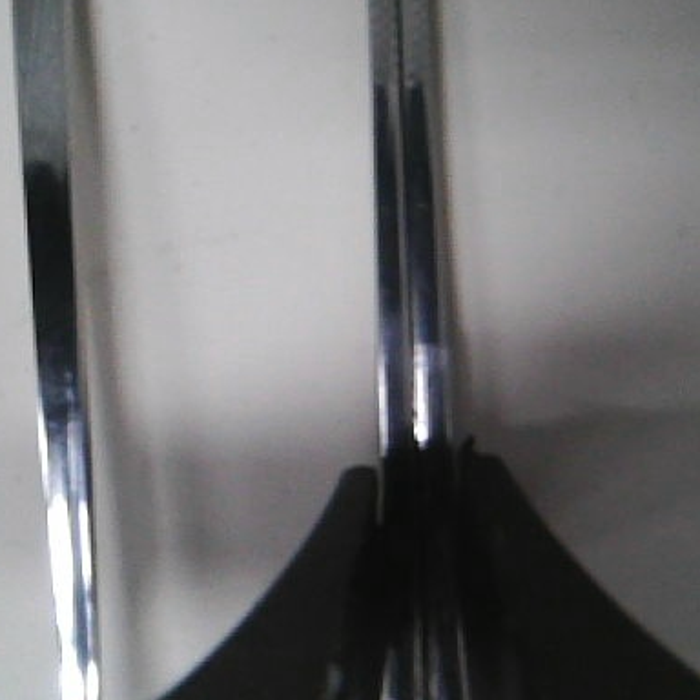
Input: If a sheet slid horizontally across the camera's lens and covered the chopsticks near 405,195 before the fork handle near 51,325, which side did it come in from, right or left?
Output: Right.
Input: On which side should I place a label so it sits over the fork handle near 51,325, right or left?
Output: Left.
